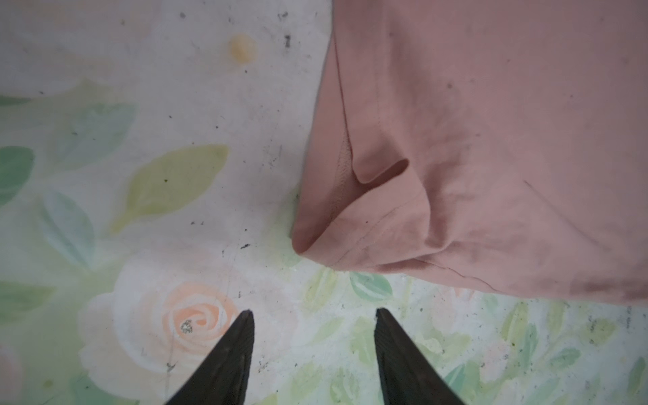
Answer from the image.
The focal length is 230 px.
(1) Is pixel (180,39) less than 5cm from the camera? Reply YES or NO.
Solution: NO.
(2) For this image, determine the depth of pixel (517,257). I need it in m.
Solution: It's 0.165m away.
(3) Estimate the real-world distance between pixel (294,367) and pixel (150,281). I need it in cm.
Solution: That's roughly 10.1cm.
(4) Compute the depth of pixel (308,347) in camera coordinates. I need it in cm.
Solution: Approximately 14.9cm.
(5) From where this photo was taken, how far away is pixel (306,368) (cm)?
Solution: It's 15.1cm away.
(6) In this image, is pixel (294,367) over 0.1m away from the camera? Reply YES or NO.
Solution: YES.
